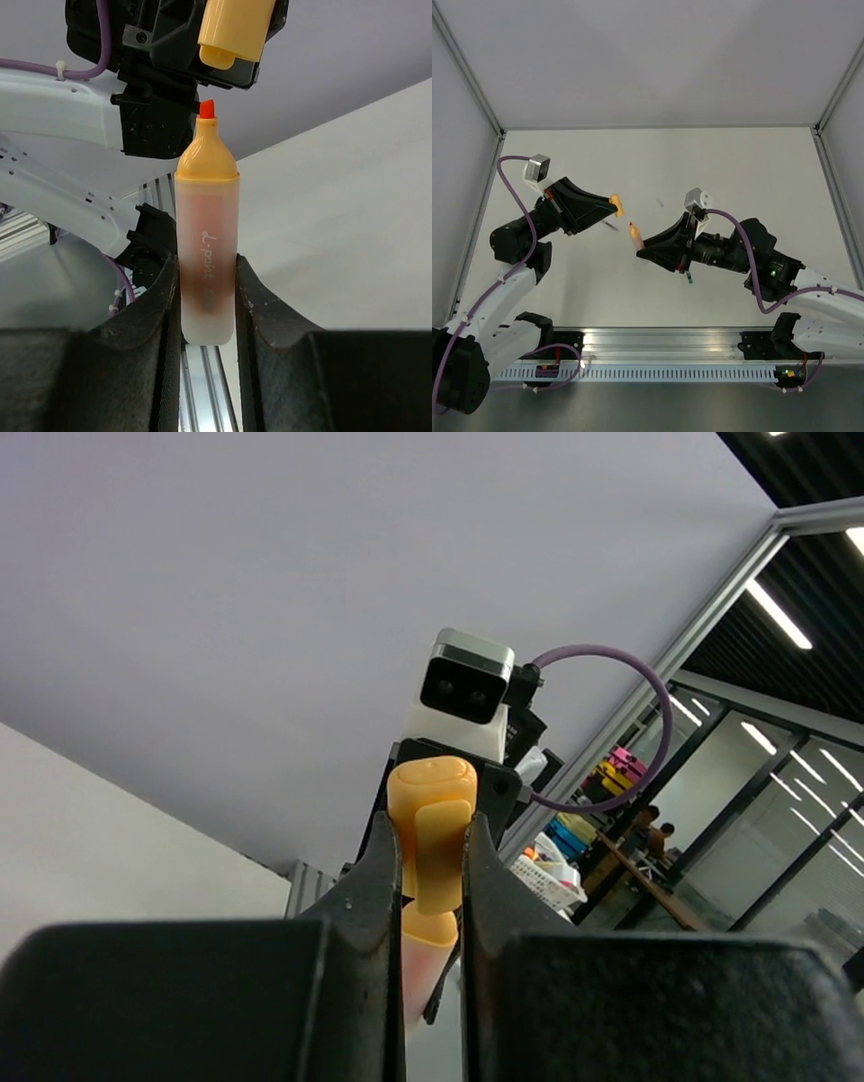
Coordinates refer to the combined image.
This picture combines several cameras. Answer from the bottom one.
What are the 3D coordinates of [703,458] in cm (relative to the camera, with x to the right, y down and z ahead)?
(39.8, -45.2, 79.0)

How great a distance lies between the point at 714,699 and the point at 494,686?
244.03 inches

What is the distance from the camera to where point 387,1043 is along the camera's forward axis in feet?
0.245

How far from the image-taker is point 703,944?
34mm

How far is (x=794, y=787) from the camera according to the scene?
4744 mm

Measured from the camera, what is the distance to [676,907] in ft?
11.218

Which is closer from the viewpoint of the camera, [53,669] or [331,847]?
[53,669]

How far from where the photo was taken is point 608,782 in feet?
18.625

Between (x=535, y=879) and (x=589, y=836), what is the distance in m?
3.925

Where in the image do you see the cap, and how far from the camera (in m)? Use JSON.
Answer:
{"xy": [432, 824], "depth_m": 0.134}

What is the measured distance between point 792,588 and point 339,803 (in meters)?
3.750

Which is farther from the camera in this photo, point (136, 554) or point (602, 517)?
point (602, 517)

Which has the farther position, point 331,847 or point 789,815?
point 789,815

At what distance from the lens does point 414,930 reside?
193mm

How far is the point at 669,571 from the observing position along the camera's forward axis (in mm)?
841

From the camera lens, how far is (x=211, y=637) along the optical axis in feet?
2.532

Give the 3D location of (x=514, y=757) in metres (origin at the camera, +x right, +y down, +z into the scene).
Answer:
(0.050, -0.001, 0.358)

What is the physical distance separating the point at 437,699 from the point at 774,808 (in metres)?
5.452
